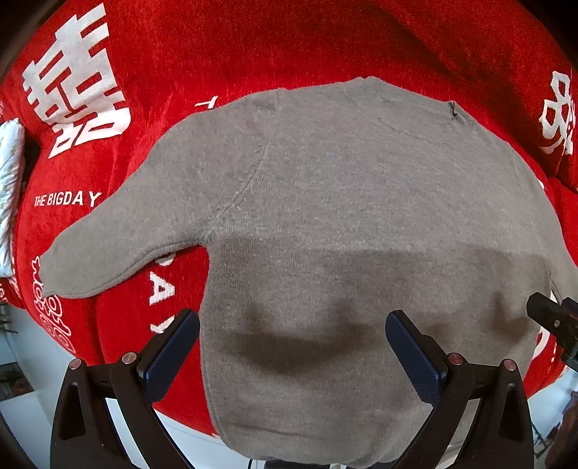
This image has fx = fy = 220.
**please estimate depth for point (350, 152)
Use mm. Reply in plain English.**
The distance between the lens and point (350, 152) is 177 millimetres.

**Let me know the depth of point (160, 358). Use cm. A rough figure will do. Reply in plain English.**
The camera is separated from point (160, 358) by 7 centimetres.

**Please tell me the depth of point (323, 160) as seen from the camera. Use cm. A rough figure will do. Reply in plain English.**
In this image, the depth of point (323, 160) is roughly 18 centimetres.

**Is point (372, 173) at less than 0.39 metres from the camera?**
yes

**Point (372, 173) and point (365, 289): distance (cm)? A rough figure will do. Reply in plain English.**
From point (372, 173) to point (365, 289) it is 10 centimetres.

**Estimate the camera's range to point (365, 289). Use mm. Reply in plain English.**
Measured from the camera, point (365, 289) is 156 millimetres away.

